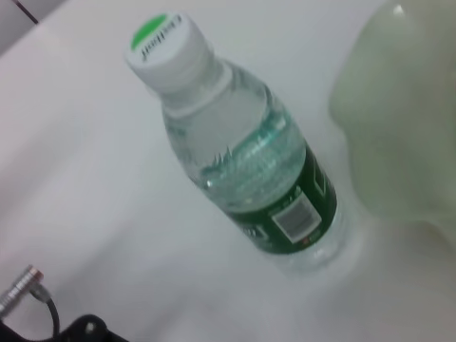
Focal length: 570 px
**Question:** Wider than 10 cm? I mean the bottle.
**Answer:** no

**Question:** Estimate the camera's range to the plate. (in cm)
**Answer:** 33.5 cm

